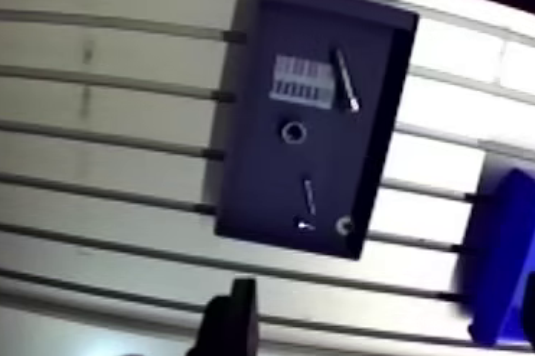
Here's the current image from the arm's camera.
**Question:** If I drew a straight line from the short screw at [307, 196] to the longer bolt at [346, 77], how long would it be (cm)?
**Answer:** 10.6 centimetres

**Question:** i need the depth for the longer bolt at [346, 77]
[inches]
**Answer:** 16.7 inches

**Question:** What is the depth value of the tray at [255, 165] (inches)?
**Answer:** 18.0 inches

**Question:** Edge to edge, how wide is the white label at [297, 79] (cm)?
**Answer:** 3.6 centimetres

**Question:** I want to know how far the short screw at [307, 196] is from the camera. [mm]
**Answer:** 465 millimetres

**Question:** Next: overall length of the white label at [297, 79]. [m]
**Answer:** 0.052 metres

